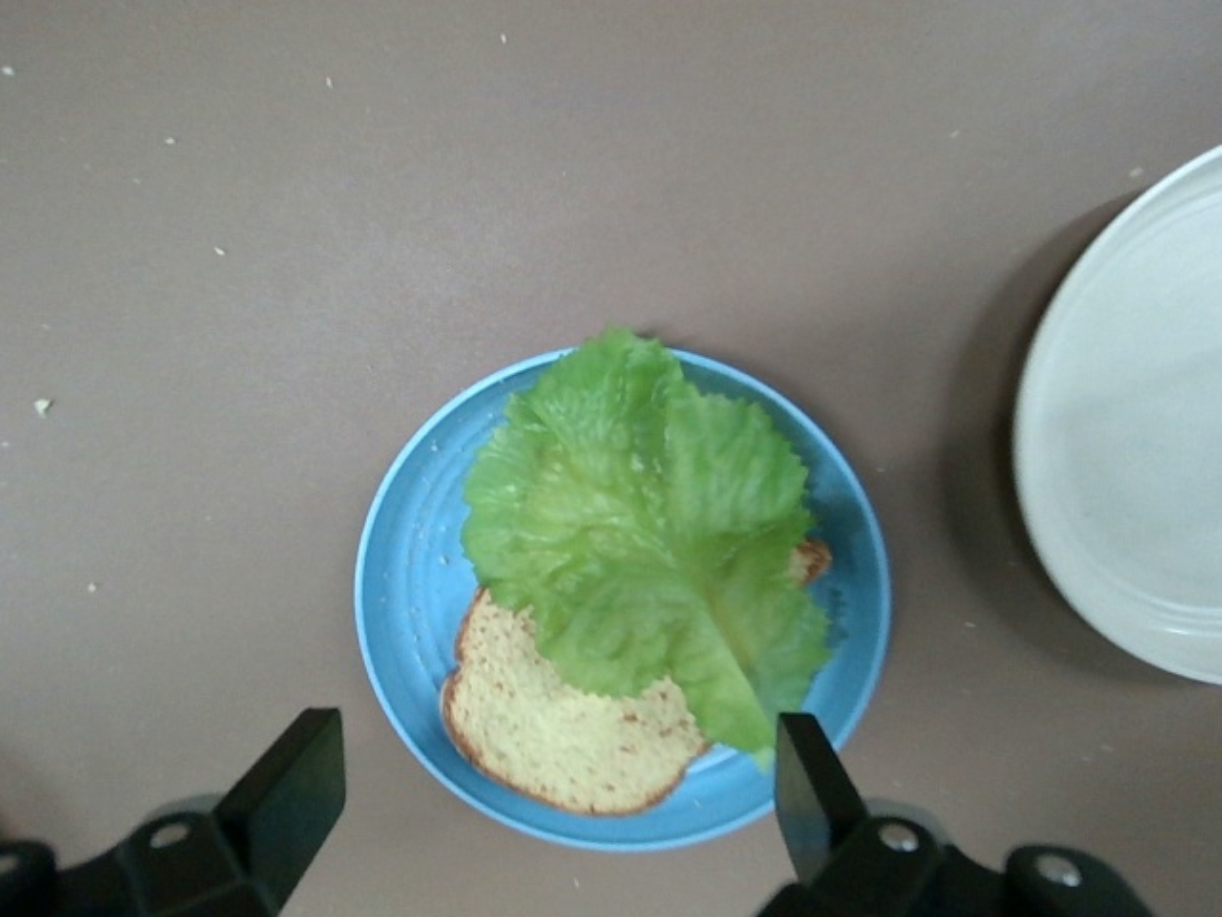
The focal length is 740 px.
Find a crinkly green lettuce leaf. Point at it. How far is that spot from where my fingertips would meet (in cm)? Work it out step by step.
Where the fingertips would meet: at (567, 730), depth ≈ 16.4 cm
Crinkly green lettuce leaf: at (640, 535), depth ≈ 25.3 cm
Forward = object depth − fingertip depth = 25.3 − 16.4 = 8.9 cm
Right of the fingertips ≈ 1.9 cm
Down from the fingertips ≈ -3.4 cm
Distance = √(forward² + right² + down²) = √(8.9² + 1.9² + (-3.4)²) = 9.7 cm
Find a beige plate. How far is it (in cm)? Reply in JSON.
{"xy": [1148, 440], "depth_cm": 27.4}
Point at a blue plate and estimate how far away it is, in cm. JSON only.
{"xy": [405, 631], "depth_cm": 29.1}
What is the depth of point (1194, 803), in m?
0.308
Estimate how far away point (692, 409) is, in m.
0.251
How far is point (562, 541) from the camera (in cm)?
25.7
